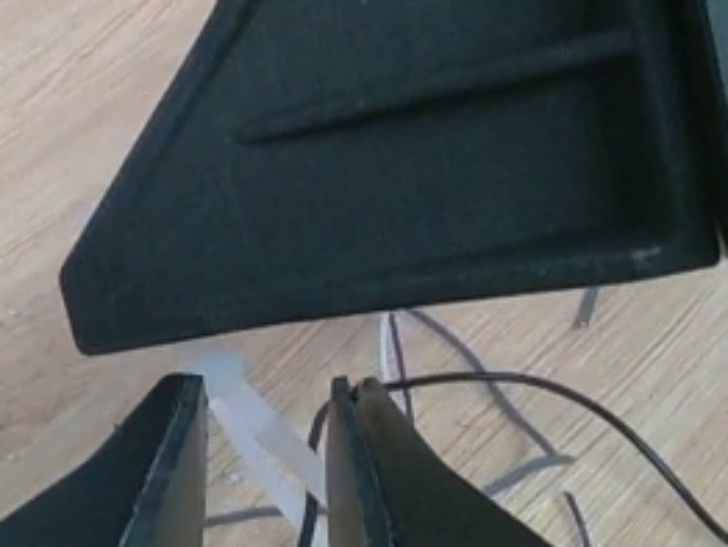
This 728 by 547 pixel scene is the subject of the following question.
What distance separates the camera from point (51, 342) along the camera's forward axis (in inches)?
13.62

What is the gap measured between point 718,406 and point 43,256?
0.737 ft

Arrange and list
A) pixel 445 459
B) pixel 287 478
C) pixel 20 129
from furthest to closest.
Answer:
pixel 20 129 → pixel 445 459 → pixel 287 478

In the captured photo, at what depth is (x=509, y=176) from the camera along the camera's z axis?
126 millimetres

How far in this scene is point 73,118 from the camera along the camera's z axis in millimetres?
419

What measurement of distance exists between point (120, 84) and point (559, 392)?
21.6 cm

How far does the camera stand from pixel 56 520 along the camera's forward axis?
3.55 inches

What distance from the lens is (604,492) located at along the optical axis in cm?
31.5

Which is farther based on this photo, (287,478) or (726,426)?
(726,426)

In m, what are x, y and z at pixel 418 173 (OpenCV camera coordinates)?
(0.006, -0.012, 0.128)

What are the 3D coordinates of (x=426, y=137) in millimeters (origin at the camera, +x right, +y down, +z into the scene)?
(7, -16, 127)

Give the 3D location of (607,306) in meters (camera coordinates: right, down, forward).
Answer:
(0.078, 0.011, 0.360)

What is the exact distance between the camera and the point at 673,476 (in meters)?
0.319

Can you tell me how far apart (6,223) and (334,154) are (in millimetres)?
280

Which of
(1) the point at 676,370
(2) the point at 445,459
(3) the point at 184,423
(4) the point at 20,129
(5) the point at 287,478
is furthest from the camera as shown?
(4) the point at 20,129

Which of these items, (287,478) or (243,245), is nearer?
(243,245)

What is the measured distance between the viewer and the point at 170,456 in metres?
0.113

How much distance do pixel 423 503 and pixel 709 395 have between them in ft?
0.857

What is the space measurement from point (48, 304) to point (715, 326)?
0.217 metres

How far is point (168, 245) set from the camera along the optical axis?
138mm

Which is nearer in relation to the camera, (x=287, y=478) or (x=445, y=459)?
(x=287, y=478)

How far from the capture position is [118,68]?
1.446ft
